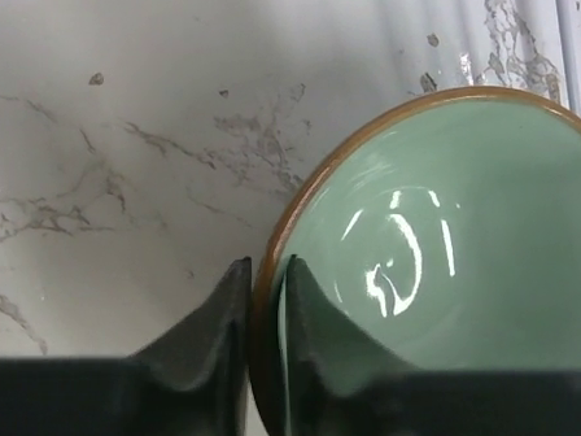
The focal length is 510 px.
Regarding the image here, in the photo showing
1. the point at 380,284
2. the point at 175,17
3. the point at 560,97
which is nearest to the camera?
the point at 175,17

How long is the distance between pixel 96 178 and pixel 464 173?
0.384 feet

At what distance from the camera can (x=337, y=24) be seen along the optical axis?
0.566 ft

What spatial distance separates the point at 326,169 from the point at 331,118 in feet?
0.23

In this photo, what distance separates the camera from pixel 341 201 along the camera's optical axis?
0.16 meters

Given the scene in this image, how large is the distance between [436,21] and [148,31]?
0.10 m

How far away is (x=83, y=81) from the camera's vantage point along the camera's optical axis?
0.497 ft

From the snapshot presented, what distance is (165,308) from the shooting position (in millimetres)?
174

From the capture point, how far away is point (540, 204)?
0.528ft

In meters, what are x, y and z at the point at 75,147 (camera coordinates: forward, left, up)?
(0.155, 0.067, 0.022)

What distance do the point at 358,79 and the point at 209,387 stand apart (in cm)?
14.0

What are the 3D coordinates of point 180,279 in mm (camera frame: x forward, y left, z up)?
(174, 38, -21)

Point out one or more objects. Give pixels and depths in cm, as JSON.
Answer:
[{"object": "green bowl", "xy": [461, 243], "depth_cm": 17.8}]

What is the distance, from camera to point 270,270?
114mm

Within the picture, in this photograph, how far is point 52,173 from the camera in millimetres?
154

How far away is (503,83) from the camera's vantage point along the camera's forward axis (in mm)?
198

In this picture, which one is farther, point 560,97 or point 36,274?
point 560,97

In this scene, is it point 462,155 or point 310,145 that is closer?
point 462,155
